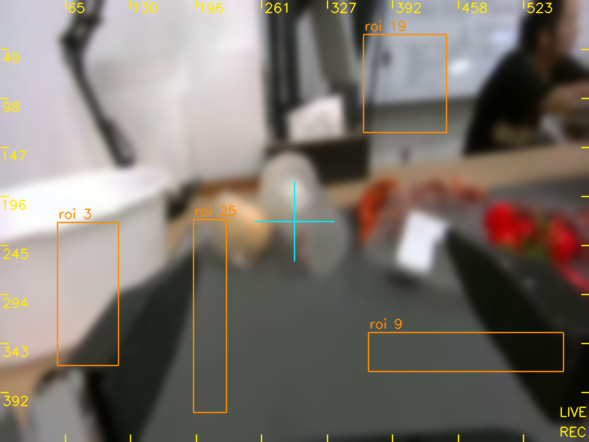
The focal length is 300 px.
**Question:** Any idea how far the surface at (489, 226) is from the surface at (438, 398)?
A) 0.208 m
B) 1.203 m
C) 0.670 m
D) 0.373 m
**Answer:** A

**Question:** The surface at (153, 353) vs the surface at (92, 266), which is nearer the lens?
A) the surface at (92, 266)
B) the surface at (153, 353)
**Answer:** B

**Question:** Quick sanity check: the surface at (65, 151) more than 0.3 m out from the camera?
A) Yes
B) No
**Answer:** A

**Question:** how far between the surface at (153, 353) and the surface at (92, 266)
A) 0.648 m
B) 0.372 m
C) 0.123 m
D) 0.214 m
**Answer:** D

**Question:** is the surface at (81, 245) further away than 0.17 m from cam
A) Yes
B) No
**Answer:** A

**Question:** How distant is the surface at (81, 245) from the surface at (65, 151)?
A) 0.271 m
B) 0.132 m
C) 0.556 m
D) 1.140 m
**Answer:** C

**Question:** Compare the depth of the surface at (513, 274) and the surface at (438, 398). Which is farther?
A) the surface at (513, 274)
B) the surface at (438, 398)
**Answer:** B

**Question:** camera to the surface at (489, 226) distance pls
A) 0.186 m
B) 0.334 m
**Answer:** B

